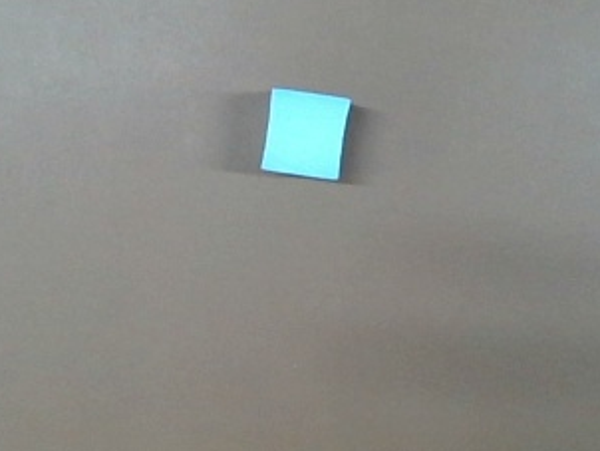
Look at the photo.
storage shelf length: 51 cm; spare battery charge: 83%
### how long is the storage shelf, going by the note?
51 cm

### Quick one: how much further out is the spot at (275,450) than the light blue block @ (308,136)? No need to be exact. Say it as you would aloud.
Ninety millimetres

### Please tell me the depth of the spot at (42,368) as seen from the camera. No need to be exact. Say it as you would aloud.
Six hundred fifty-six millimetres

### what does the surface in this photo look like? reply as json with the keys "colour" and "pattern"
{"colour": "greyish brown", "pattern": "plain"}

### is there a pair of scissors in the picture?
no, there isn't

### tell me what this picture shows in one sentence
a single light blue, square-looking block sits on a plain greyish-brown surface.

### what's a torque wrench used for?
tightening bolts to a set torque

